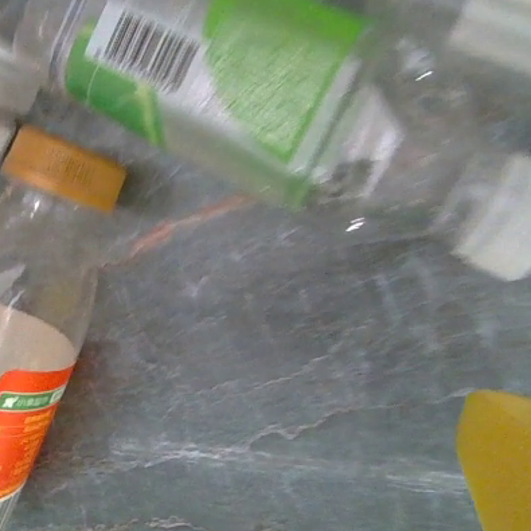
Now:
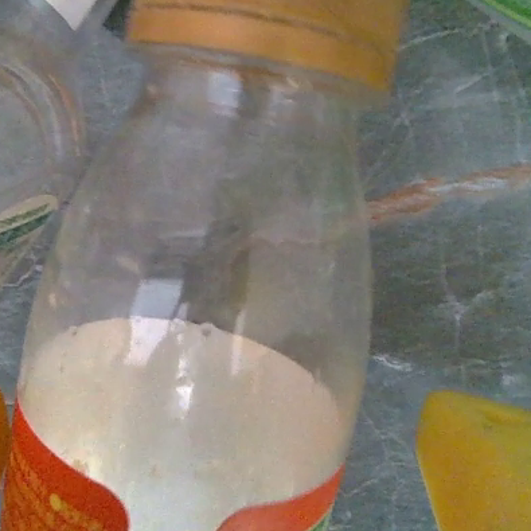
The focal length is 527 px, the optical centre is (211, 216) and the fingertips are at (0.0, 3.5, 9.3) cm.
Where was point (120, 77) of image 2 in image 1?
[1, 189]
